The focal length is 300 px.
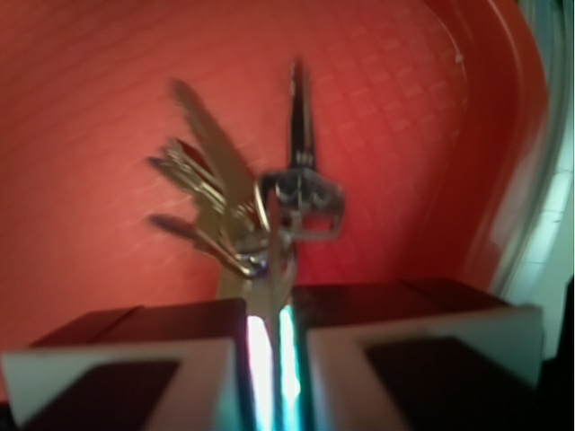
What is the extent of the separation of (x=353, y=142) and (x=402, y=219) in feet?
0.103

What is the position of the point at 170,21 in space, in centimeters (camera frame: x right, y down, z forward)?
(-3.7, -7.1, 10.1)

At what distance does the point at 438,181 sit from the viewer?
0.330 ft

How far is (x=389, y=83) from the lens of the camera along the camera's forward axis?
10.0 cm

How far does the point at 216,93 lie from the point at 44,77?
6.7 cm

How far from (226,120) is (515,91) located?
9.5cm

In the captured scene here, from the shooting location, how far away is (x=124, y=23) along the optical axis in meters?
0.102

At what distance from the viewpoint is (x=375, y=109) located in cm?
10.1

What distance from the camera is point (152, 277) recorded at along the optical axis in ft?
0.335

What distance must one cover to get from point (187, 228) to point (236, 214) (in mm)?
18

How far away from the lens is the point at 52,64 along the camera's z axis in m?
0.103

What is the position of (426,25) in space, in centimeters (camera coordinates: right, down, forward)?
(5.5, -6.9, 9.9)

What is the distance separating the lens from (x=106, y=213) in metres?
0.103

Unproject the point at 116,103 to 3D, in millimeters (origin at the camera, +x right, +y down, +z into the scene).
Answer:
(-56, -41, 102)

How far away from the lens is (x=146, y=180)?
0.335ft

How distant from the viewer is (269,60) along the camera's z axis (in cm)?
10.1

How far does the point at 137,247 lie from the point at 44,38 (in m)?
0.089
